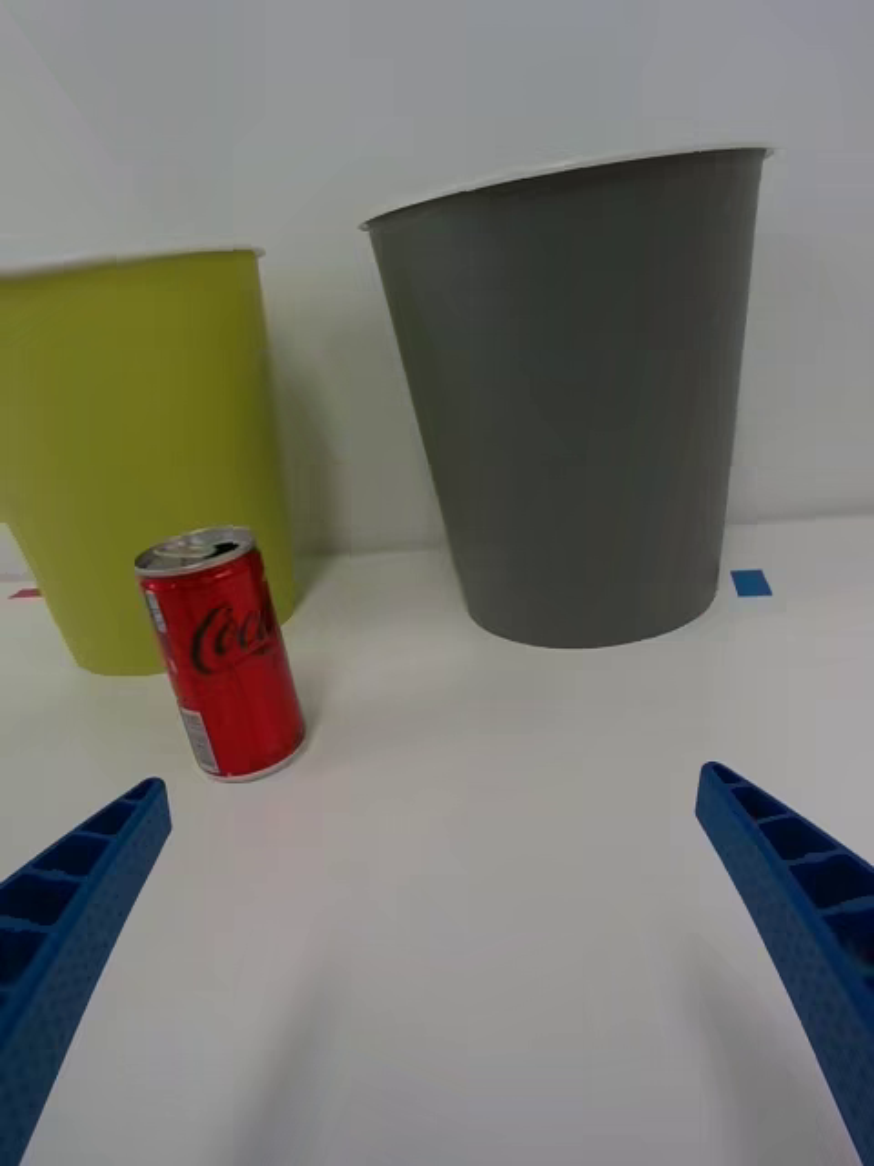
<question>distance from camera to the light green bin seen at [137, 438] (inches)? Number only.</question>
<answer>15.0</answer>
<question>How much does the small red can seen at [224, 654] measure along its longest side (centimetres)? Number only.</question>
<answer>11.2</answer>
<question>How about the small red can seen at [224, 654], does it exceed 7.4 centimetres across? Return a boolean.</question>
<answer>False</answer>
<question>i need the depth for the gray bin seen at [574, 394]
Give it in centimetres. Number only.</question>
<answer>33.2</answer>
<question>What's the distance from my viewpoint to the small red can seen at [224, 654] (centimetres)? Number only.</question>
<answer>29.6</answer>
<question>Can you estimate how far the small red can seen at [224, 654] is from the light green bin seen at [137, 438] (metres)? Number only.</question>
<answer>0.154</answer>
